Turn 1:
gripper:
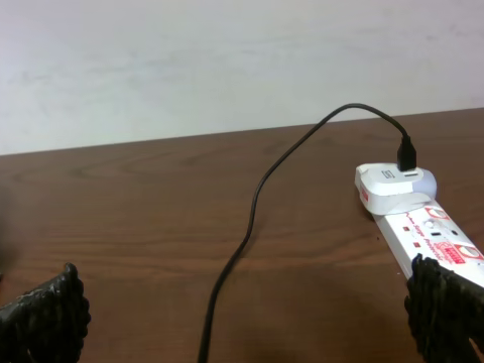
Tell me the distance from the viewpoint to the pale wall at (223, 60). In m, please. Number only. 0.547
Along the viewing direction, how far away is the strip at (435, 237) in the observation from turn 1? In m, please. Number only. 0.291
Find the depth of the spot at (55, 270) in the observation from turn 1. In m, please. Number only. 0.353
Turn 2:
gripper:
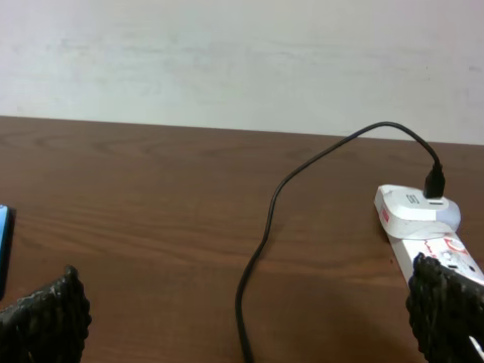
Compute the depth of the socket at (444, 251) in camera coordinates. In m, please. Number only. 0.304
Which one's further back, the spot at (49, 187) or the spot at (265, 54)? spot at (265, 54)
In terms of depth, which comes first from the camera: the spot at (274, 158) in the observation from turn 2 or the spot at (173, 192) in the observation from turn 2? spot at (173, 192) in the observation from turn 2
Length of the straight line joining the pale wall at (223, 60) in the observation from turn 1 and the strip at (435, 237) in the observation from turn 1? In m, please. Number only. 0.414
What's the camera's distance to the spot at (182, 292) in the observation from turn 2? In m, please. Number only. 0.299
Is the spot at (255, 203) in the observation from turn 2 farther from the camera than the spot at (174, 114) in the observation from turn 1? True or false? false
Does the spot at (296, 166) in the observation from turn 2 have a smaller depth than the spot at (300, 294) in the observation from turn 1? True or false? false
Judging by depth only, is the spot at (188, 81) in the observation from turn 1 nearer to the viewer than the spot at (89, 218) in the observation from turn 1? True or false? false
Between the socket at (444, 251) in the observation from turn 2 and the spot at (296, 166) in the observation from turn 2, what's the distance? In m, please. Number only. 0.241
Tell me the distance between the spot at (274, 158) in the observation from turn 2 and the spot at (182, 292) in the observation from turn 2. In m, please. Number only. 0.285
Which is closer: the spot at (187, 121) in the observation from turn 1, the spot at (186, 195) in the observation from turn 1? spot at (186, 195) in the observation from turn 1
